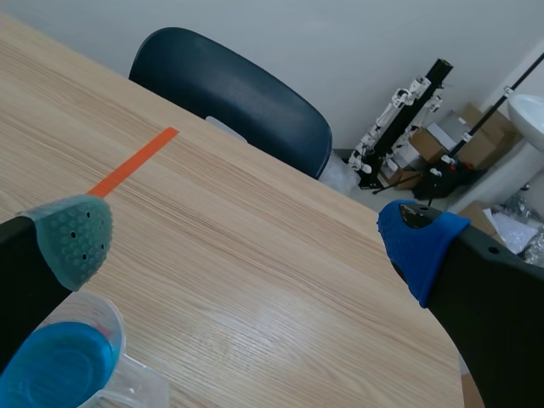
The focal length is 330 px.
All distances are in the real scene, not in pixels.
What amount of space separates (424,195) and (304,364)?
189.1cm

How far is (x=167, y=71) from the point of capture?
2.110ft

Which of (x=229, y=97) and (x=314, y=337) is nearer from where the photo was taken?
(x=314, y=337)

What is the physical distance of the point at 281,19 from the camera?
1.211 metres

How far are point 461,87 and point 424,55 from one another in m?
0.441

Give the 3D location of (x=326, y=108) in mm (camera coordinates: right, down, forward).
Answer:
(242, -460, 1628)

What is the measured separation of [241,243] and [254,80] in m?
0.345

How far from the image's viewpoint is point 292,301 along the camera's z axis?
1.403 feet

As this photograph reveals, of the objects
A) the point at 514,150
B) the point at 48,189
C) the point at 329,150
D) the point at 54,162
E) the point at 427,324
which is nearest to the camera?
the point at 48,189

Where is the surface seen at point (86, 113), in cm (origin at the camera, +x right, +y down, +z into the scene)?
(-29.0, -13.5, 50.0)

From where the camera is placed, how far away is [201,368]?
33.6cm

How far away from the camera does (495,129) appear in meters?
1.990

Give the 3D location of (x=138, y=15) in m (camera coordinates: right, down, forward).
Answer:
(-0.442, -0.592, 1.041)

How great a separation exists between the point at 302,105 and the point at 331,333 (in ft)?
1.335

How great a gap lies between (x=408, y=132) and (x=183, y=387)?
185.0cm

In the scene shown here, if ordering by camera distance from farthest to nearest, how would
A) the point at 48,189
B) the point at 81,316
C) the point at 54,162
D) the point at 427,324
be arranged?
1. the point at 427,324
2. the point at 54,162
3. the point at 48,189
4. the point at 81,316

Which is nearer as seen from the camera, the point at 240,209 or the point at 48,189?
the point at 48,189

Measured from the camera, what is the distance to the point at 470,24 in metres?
1.500

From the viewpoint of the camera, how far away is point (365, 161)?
1.947m

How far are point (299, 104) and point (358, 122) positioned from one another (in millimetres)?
1241

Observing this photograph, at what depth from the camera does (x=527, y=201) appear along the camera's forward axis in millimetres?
1969

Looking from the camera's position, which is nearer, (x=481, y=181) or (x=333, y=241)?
(x=333, y=241)

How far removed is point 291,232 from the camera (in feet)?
1.649
